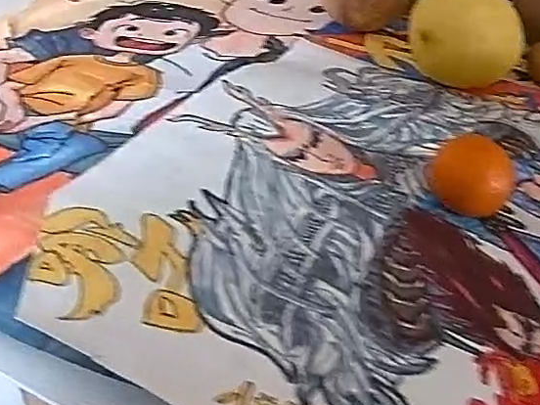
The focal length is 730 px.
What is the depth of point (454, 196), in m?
0.27
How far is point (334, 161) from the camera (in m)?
0.28
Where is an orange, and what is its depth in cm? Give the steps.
Pixel: (468, 171)
Endpoints: (442, 145), (503, 206)
Apparent size = √((503 − 442)² + (206 − 145)²) = 86 px
Physical size ≈ 3.2 cm
Depth = focal length × physical size ÷ apparent size = 730 × 3.2 ÷ 86 = 27.2 cm
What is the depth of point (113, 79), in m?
0.33
